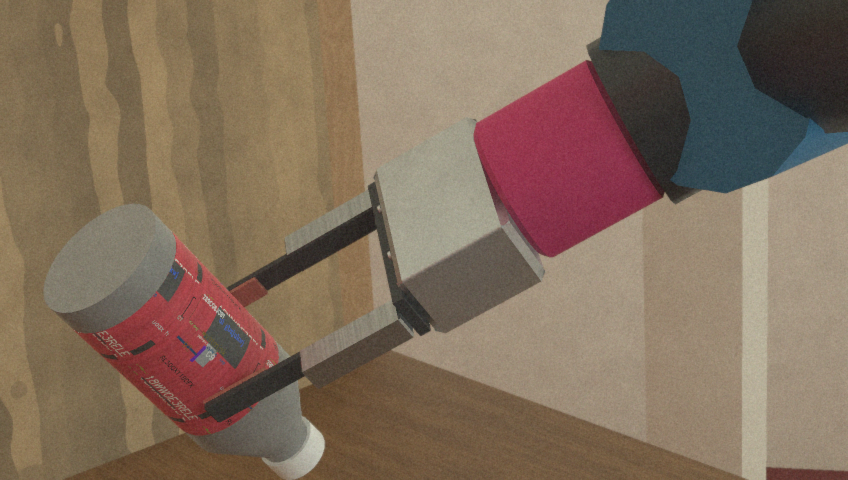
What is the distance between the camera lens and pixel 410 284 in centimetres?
63.5

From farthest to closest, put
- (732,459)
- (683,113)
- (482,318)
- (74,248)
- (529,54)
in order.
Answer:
(482,318)
(529,54)
(732,459)
(74,248)
(683,113)

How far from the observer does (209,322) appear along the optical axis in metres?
0.662

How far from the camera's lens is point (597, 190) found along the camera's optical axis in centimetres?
62.9

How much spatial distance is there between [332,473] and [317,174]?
11.62 inches

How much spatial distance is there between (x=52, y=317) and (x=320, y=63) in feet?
1.112

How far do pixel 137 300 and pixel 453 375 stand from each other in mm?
809

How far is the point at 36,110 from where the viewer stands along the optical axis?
1179 mm

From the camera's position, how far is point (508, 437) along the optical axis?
1.283 meters

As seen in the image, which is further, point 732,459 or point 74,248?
point 732,459

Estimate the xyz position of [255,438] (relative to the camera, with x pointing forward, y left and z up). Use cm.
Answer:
(69.5, 7.9, -9.3)

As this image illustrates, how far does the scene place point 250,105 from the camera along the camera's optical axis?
51.83 inches

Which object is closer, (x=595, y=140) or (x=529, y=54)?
(x=595, y=140)

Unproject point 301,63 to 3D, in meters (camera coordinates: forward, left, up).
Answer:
(1.346, 0.111, 0.160)

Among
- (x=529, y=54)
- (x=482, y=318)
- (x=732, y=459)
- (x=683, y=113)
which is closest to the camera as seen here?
(x=683, y=113)

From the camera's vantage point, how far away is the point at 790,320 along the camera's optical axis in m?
3.035

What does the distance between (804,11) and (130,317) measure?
30.6 cm

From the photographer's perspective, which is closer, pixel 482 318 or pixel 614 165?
pixel 614 165

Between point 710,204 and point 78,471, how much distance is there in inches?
24.73

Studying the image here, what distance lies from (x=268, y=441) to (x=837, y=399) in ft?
8.348

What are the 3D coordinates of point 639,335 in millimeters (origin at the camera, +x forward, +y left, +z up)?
(3121, -454, -201)

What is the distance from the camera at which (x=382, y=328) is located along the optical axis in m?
0.641

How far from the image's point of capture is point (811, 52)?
53.6 centimetres
